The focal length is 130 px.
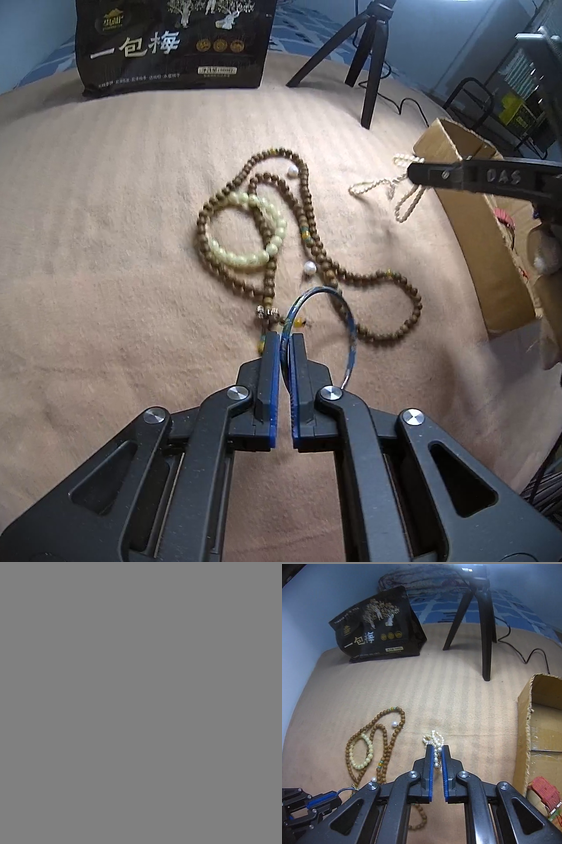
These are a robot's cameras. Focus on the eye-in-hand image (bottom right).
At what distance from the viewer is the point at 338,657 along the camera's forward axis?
404 millimetres

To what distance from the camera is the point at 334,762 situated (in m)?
0.20

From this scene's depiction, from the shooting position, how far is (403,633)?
0.805 feet

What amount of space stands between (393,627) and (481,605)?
177 millimetres

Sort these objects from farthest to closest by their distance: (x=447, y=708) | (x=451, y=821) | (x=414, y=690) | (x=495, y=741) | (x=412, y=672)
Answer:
1. (x=412, y=672)
2. (x=414, y=690)
3. (x=447, y=708)
4. (x=495, y=741)
5. (x=451, y=821)

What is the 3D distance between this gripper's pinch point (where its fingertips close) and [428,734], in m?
0.06

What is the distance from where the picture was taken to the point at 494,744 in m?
0.15

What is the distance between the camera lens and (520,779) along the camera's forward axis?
8.7 centimetres

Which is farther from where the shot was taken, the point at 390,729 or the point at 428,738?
the point at 390,729

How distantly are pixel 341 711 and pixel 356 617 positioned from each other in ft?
0.73

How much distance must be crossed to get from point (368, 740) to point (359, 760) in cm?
3.9

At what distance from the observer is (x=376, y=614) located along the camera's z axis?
22.5 centimetres

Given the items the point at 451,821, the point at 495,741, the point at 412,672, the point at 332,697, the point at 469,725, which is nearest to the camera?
the point at 451,821

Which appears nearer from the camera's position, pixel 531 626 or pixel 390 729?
pixel 390 729

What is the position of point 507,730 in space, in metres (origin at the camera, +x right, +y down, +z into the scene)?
(0.119, 0.036, 0.155)

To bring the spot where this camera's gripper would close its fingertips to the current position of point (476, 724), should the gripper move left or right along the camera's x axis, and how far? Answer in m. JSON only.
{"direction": "right", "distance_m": 0.063}

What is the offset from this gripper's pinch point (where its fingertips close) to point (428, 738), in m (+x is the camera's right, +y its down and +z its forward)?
(-0.005, 0.001, 0.051)

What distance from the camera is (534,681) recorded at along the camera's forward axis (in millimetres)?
125

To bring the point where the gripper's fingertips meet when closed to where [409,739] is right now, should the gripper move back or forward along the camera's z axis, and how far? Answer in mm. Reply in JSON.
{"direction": "forward", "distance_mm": 60}

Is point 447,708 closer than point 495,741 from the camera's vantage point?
No

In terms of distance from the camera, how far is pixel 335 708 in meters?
0.27

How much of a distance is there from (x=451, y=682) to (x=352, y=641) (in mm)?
283

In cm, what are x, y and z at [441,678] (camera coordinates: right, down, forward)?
(3.4, -4.6, 23.1)

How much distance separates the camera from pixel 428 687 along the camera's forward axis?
22.7 cm

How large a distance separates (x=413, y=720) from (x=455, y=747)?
0.243ft

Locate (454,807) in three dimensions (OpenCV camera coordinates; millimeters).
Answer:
(38, 126, 122)

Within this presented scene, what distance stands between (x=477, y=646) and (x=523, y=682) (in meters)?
0.13
